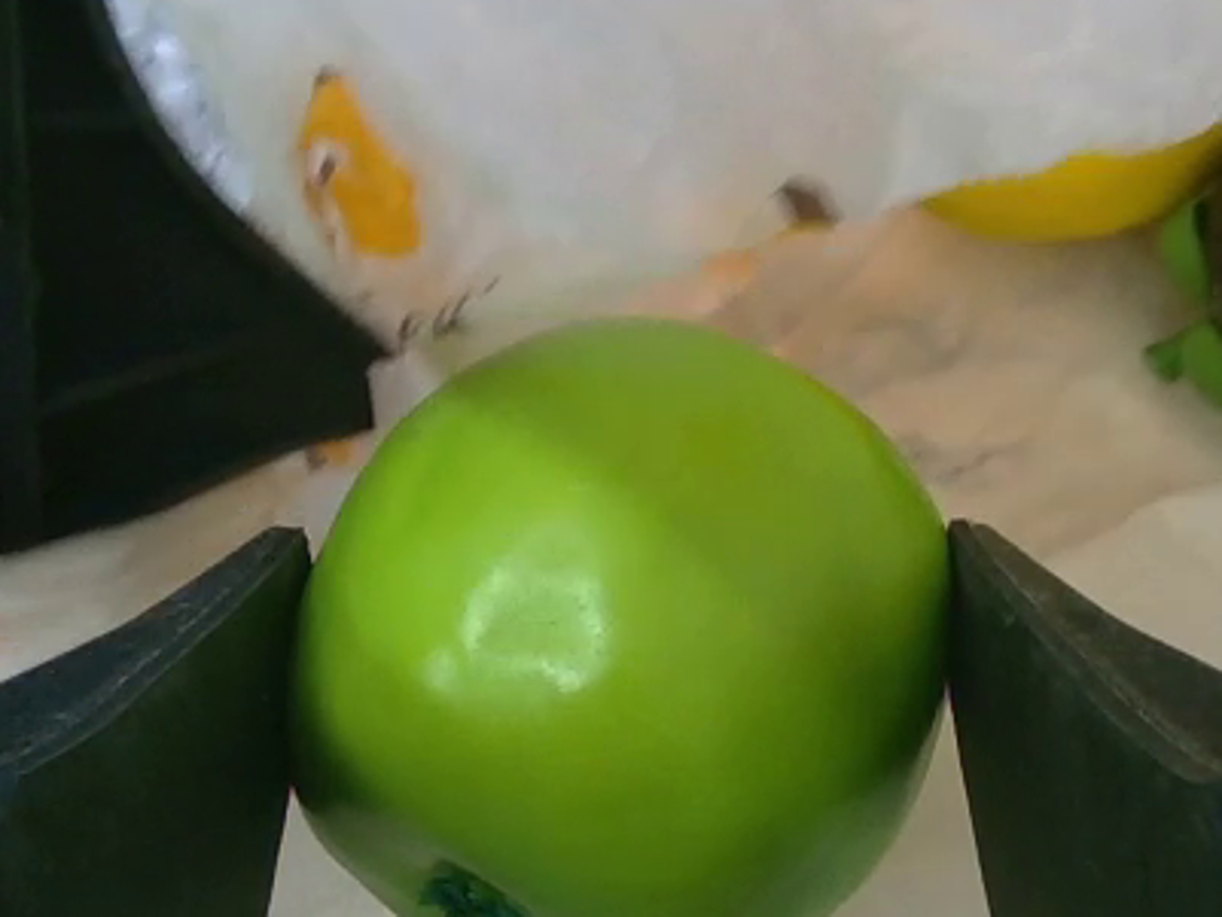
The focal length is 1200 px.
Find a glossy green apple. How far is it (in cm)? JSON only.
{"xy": [617, 638], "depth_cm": 11.0}
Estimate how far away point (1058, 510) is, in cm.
24.2
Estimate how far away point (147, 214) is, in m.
0.174
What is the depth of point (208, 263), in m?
0.185
